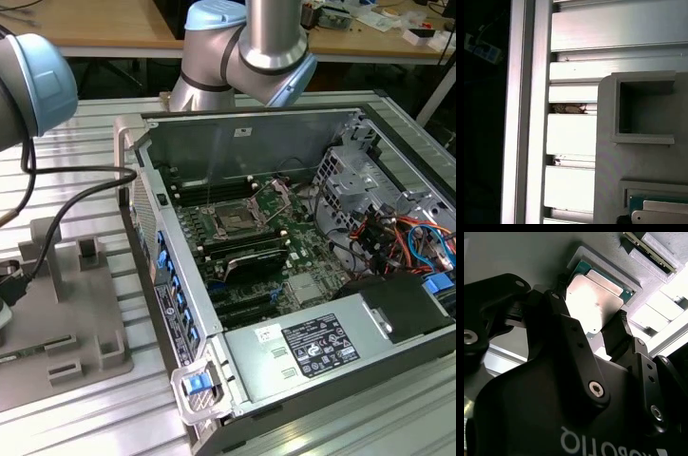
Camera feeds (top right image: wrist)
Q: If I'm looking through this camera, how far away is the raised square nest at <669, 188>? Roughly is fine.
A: 14 centimetres
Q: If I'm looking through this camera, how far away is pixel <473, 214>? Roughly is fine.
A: 109 centimetres
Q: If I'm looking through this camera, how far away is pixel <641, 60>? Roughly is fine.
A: 16 centimetres
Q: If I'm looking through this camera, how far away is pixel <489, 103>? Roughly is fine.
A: 112 centimetres
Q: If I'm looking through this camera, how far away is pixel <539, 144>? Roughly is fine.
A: 17 centimetres
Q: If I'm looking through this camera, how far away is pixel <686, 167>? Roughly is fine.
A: 14 centimetres
